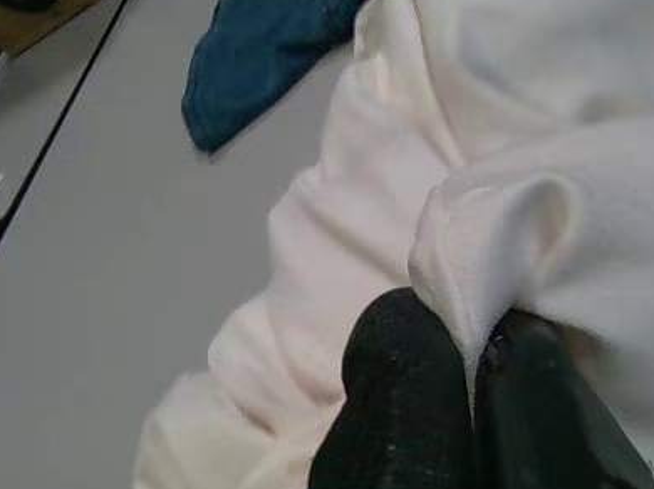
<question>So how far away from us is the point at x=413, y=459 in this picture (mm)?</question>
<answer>59mm.</answer>
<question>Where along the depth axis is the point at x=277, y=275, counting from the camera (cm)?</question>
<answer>21.4cm.</answer>
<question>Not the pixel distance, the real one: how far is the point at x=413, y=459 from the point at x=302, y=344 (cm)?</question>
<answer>12.9cm.</answer>
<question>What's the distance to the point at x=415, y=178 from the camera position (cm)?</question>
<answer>18.7cm.</answer>
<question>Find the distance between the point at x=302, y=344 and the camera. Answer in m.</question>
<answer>0.188m.</answer>
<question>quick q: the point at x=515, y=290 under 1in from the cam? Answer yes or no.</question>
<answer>No.</answer>
